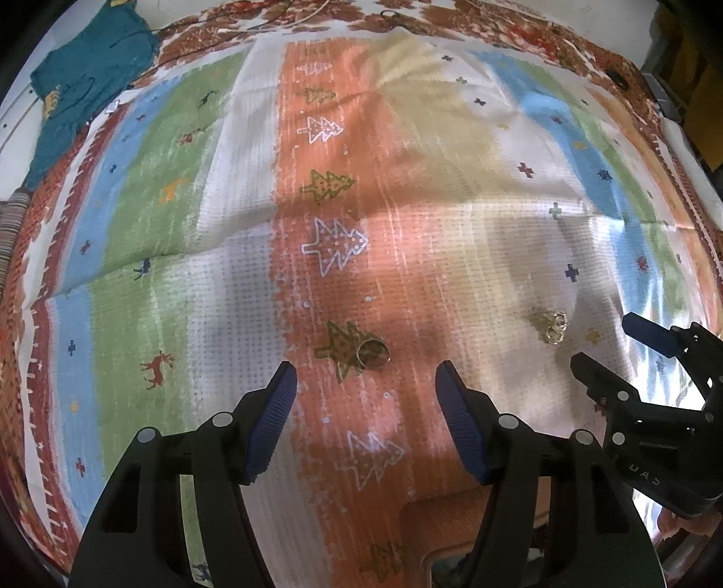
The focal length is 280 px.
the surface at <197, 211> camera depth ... 183 millimeters
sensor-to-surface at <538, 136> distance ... 236 millimeters
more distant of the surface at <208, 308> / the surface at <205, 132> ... the surface at <205, 132>
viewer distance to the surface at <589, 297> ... 178 millimeters
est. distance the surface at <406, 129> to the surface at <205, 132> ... 205 millimeters
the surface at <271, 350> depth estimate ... 157 millimeters
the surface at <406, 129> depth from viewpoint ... 221 millimeters
